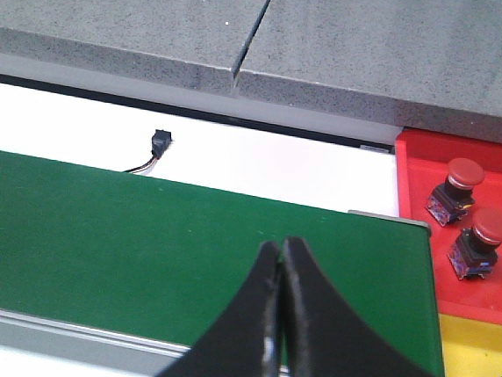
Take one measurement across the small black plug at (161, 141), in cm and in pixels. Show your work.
Real size ≈ 3.3 cm
Edge pixels: (161, 130), (161, 155)
Apparent size = 155 − 130 = 25 px
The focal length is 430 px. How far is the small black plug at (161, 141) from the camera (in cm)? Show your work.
Distance = focal length × real size / apparent size = 430 × 3.3 / 25 = 56.8 cm
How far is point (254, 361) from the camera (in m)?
0.063
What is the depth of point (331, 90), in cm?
52.0
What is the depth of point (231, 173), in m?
0.531
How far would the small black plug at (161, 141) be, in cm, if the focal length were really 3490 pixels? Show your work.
Distance = focal length × real size / apparent size = 3490 × 3.3 / 25 = 460.7 cm
